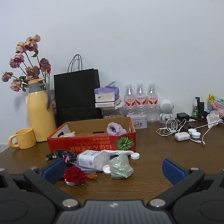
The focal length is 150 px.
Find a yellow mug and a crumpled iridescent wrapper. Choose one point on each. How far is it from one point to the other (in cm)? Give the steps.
Yellow mug: pixel (24, 138), depth ~ 58.5 cm
Crumpled iridescent wrapper: pixel (119, 166), depth ~ 35.3 cm
Offset in the image plane ~ 42.5 cm
Depth offset = 58.5 - 35.3 = 23.2 cm
Distance = sqrt(offset in the image plane**2 + depth offset**2) = sqrt(42.5**2 + 23.2**2) = 48.4 cm
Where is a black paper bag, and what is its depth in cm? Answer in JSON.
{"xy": [76, 95], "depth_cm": 75.5}
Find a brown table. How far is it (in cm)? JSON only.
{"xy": [176, 154], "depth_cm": 45.4}
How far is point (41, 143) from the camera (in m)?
0.66
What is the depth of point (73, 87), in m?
0.75
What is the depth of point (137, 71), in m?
0.78
